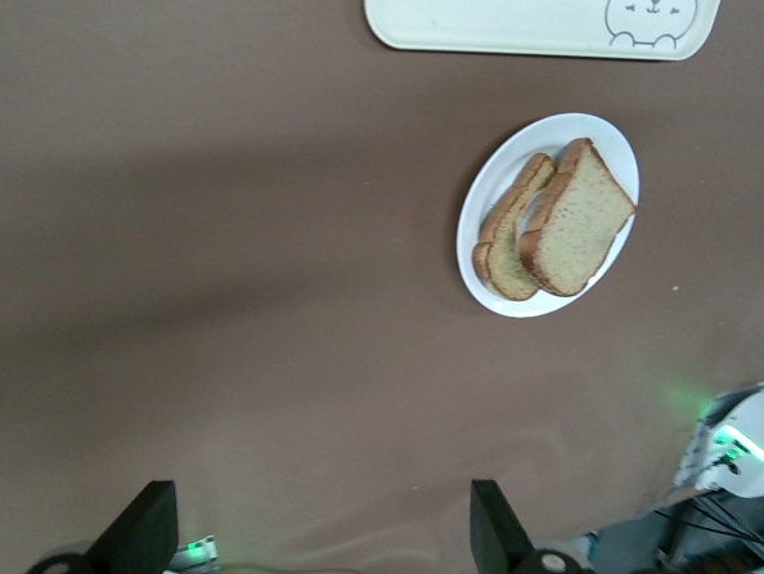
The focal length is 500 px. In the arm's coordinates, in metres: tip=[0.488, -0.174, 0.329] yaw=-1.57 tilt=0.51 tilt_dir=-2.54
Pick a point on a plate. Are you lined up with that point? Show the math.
Plate: at (548, 135)
Where the gripper would land: (228, 203)
Gap right in the image ≈ 0.315 m
Gap up in the image ≈ 0.037 m
Image right, in the arm's axes = (cos(yaw), sin(yaw)) = (cos(-1.57), sin(-1.57)) = (0.001, -1.000)
Image up, in the arm's axes = (-sin(yaw), cos(yaw)) = (1.000, 0.001)
Move = gap right · image right + gap up · image up = 0.315 · (0.001, -1.000) + 0.037 · (1.000, 0.001) = (0.037, -0.315) m
Target = tip + move = (0.488, -0.174) + (0.037, -0.315) = (0.525, -0.489) m
Length of the move = √(0.037² + (-0.315)²) = 0.317 m
Lined up (within 0.02 m)? 0.317 ≥ 0.02, so no
